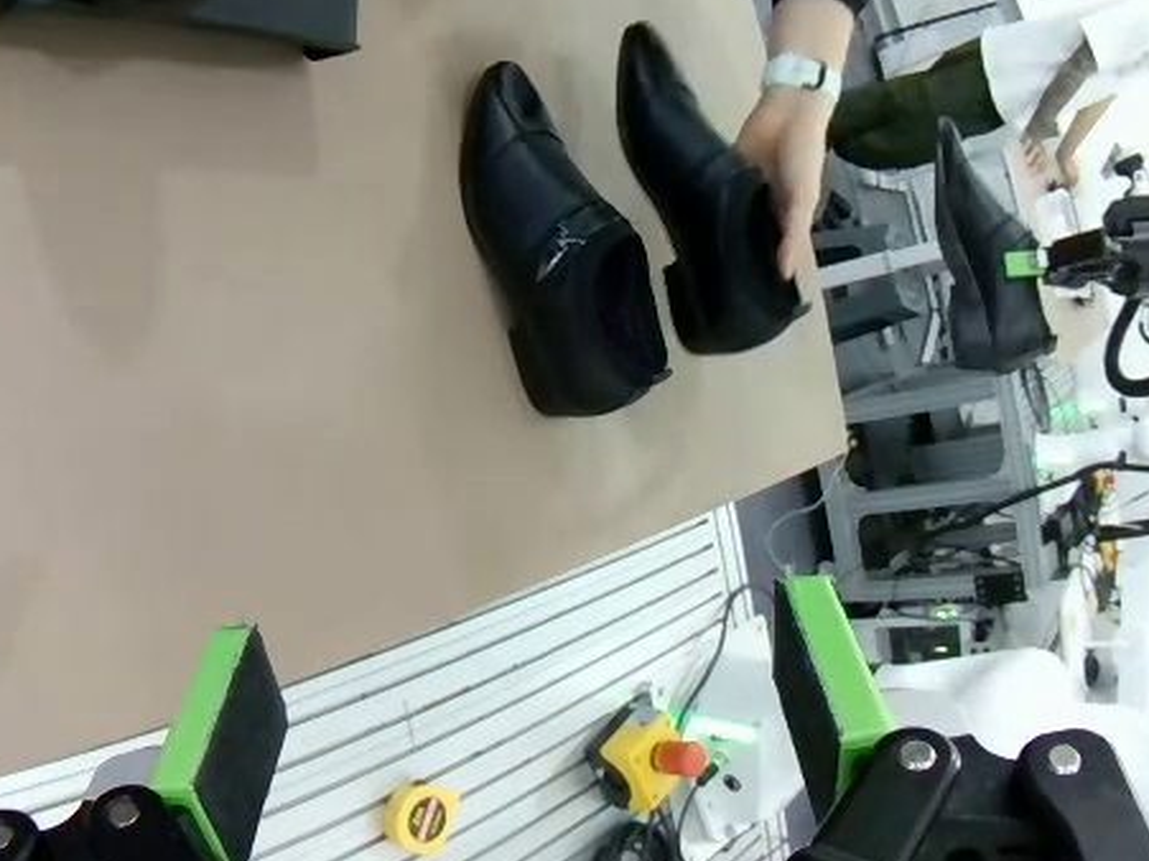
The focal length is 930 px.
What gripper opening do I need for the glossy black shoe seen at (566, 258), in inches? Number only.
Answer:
4.0
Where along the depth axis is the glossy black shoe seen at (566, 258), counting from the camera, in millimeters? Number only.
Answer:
620
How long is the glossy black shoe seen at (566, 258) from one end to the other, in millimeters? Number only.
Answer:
269
